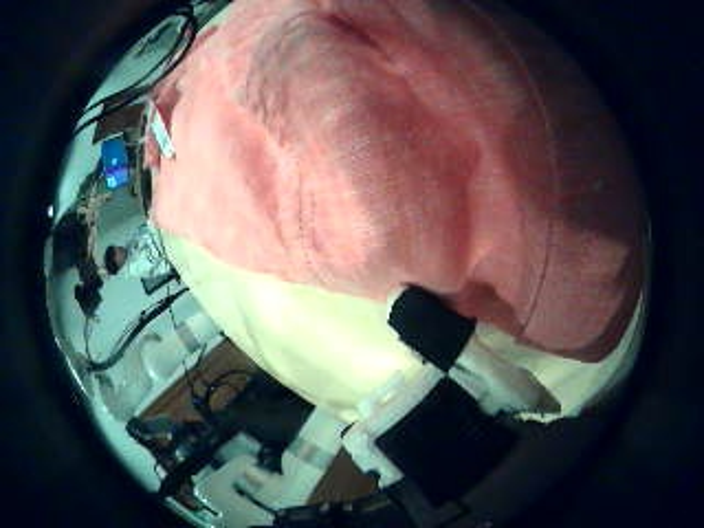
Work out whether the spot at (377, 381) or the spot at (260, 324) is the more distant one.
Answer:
The spot at (260, 324) sits farther back.
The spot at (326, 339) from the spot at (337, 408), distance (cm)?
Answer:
Close to 20.8 cm.
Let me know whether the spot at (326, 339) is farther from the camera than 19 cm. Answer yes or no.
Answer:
no
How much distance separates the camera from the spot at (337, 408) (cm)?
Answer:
That's 22.1 cm.
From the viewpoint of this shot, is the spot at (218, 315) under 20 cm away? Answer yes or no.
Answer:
no
